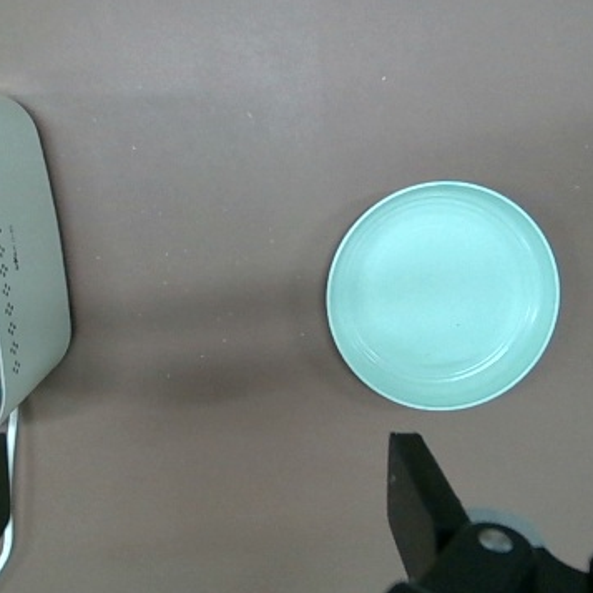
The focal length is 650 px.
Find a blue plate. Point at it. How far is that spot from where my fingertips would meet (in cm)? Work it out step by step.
Where the fingertips would meet: pixel (200, 446), depth: about 16.4 cm
Blue plate: pixel (444, 283), depth: about 56.3 cm
Ahead = object depth - fingertip depth = 56.3 - 16.4 = 39.9 cm
Right of the fingertips: about 18.8 cm
Down from the fingertips: about 0.8 cm
Total distance = sqrt(ahead^2 + right^2 + down^2) = sqrt(39.9^2 + 18.8^2 + 0.8^2) = 44.1 cm
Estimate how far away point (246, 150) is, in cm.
56.3
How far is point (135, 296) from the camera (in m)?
0.574
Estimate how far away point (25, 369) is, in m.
0.450
